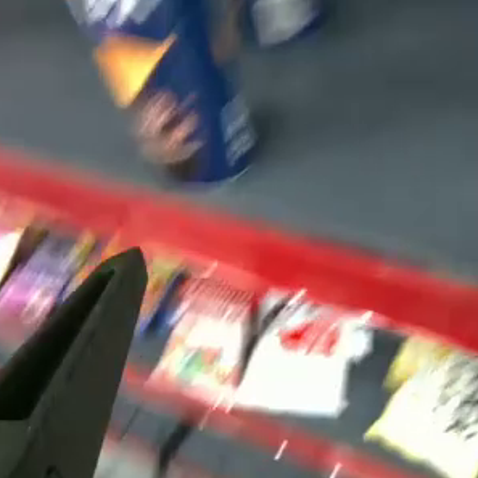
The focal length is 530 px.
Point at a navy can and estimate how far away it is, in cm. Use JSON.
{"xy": [284, 26], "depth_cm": 40.3}
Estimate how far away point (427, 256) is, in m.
0.28
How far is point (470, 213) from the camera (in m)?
0.29
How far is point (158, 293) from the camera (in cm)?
78.1
